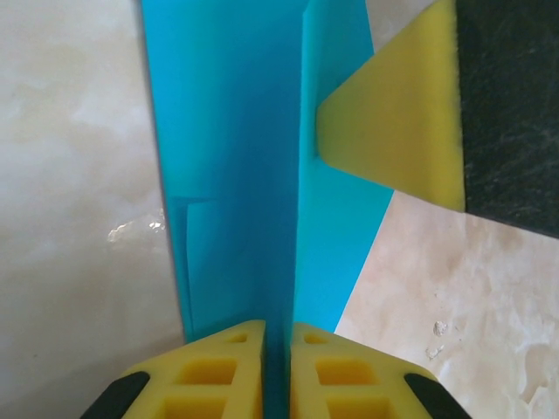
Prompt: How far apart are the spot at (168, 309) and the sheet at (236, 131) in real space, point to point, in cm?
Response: 5.2

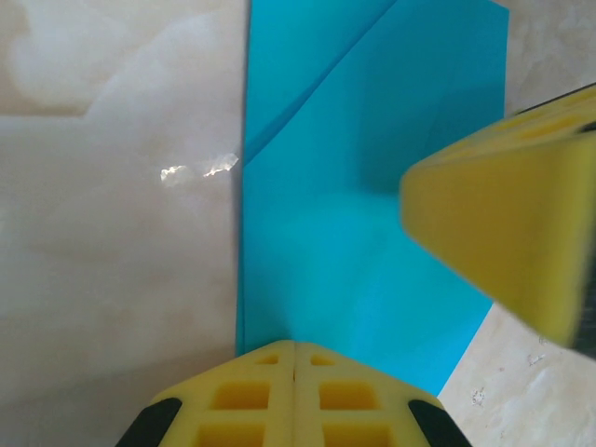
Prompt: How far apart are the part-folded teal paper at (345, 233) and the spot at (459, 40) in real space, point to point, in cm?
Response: 7.3

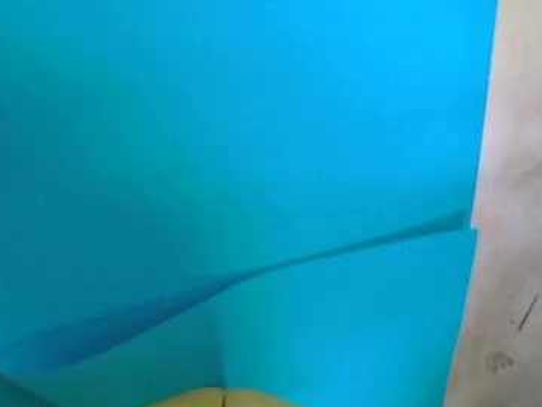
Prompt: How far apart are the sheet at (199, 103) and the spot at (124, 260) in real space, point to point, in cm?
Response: 2.3

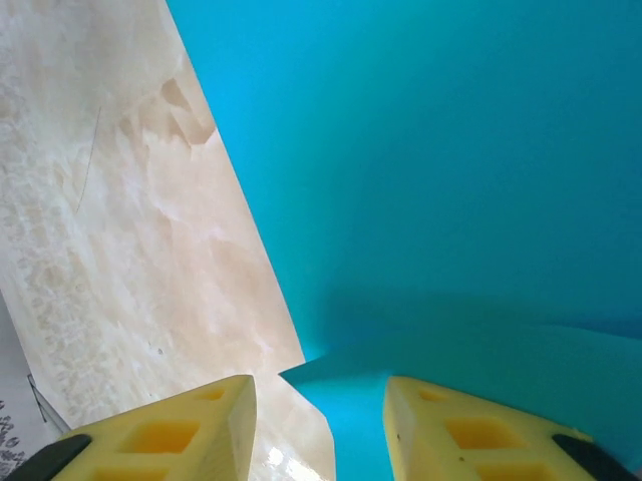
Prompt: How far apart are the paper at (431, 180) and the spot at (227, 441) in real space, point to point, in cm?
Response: 6.0

